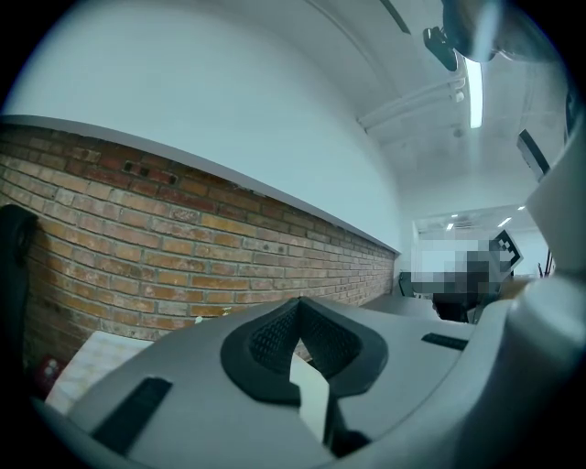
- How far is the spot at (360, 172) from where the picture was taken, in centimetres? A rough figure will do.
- 110 centimetres, roughly.
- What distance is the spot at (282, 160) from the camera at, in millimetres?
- That's 558 millimetres.
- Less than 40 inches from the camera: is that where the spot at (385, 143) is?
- nope
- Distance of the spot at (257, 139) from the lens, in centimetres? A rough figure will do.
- The depth is 49 centimetres.
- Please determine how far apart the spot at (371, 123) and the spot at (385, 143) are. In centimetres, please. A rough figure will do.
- It comes to 77 centimetres.
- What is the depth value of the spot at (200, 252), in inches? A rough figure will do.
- It's roughly 18 inches from the lens.
